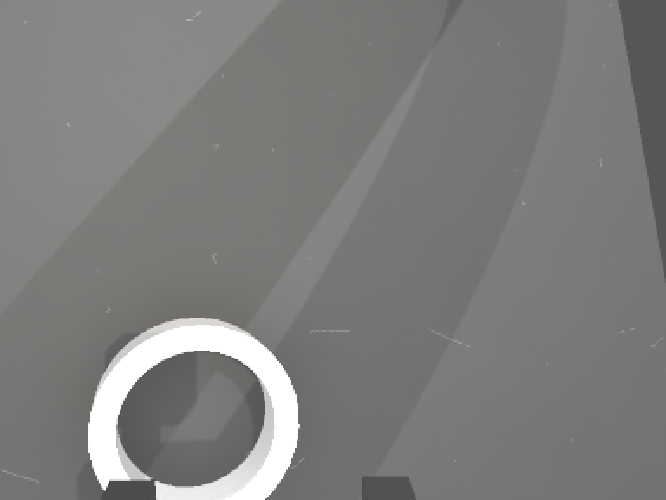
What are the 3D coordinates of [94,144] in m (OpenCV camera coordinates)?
(-0.116, -0.051, 0.298)

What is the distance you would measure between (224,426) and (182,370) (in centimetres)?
3.7

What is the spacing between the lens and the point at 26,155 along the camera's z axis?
288 millimetres

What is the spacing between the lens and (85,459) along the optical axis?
0.998 feet

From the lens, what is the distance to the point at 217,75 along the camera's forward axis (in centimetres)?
31.5

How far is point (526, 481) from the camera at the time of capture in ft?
1.26

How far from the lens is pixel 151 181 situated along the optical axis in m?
0.31

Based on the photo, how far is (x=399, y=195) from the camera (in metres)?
0.35

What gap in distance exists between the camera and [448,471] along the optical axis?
368 mm

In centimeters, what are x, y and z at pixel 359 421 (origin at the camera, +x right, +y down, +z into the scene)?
(1.4, 9.4, 34.9)

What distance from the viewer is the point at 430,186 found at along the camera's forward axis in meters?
0.35

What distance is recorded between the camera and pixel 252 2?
1.044ft

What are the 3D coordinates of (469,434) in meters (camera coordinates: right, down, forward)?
(0.078, 0.107, 0.371)
